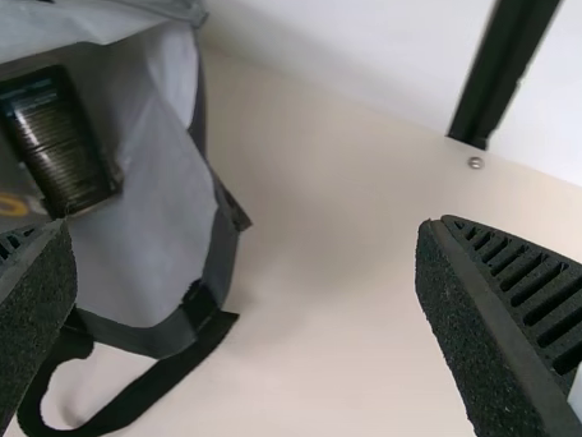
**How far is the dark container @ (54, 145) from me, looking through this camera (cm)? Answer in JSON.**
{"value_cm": 38.8}

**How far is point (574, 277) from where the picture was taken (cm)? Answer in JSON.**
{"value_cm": 8.5}

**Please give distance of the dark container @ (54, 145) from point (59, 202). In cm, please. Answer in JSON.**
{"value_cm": 4.8}

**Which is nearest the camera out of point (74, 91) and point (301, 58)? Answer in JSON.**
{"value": "point (74, 91)"}

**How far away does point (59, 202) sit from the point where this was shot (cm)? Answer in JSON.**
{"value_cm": 40.4}

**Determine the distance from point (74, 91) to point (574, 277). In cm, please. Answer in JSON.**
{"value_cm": 39.7}

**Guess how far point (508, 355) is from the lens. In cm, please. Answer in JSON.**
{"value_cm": 7.3}

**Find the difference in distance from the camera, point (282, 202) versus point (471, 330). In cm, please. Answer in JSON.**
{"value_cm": 37.0}

